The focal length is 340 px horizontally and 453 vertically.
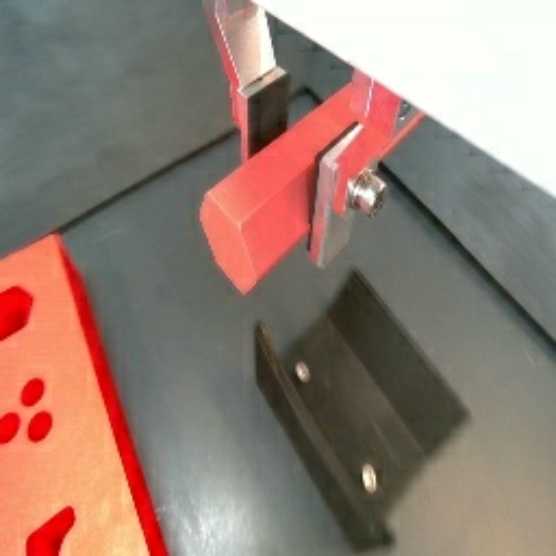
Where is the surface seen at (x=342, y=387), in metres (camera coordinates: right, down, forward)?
(0.057, 0.065, 0.276)

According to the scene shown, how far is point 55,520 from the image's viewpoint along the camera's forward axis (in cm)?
19.7

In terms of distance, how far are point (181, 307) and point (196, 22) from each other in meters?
0.237

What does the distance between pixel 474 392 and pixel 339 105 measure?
233 millimetres

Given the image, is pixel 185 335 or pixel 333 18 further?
pixel 185 335

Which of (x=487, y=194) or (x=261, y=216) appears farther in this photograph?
(x=487, y=194)

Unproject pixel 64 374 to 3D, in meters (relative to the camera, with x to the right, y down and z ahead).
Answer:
(-0.141, 0.048, 0.230)

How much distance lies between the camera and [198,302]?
0.313 m

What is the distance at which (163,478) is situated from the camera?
0.822ft

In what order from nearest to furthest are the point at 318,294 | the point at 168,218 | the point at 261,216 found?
the point at 261,216 < the point at 318,294 < the point at 168,218

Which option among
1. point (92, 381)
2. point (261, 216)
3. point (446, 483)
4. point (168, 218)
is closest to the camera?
point (261, 216)

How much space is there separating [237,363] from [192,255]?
0.098 metres

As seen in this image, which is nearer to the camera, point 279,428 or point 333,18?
point 333,18

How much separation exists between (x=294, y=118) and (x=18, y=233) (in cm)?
31.2

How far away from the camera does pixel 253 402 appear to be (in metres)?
0.276

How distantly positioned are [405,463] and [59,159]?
36.8 centimetres

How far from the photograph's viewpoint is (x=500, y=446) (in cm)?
26.6

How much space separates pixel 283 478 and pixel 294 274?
13.8 cm

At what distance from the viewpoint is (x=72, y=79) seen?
0.324 metres

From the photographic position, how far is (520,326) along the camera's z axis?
31.0 cm

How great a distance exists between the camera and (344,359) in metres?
0.286

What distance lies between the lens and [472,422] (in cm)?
27.3

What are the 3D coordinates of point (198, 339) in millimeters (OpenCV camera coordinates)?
(-64, 39, 298)
